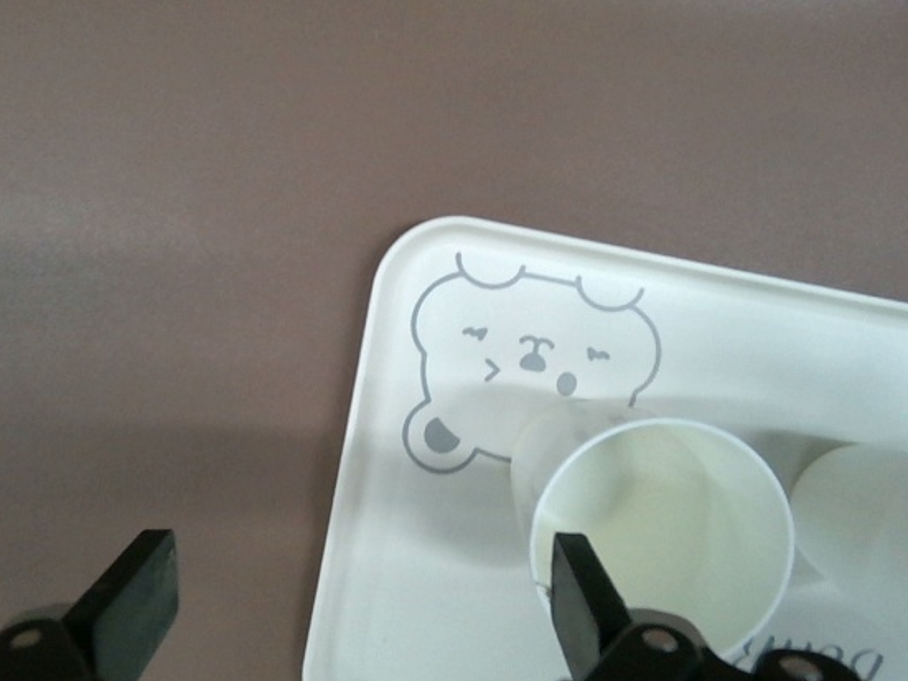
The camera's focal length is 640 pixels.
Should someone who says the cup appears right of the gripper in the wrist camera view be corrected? no
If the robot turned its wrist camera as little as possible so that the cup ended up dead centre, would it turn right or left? right
